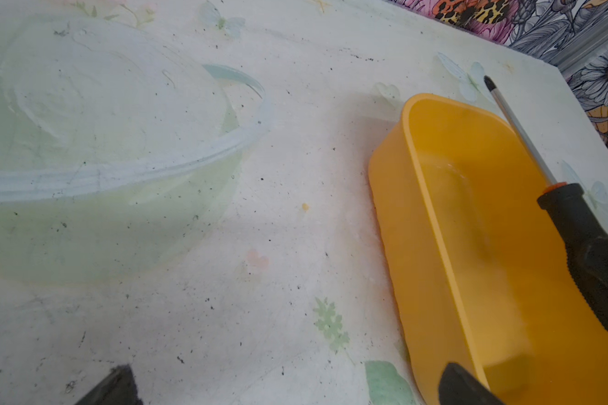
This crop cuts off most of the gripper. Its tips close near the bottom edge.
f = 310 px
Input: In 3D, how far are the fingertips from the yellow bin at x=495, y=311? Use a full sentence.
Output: The Euclidean distance from the gripper fingertips to the yellow bin at x=495, y=311 is 10.7 in.
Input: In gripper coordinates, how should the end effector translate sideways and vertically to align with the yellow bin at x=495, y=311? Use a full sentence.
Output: To line the gripper up with the yellow bin at x=495, y=311 in its own frame, it should move 7.5 in to the right and 4.7 in down.
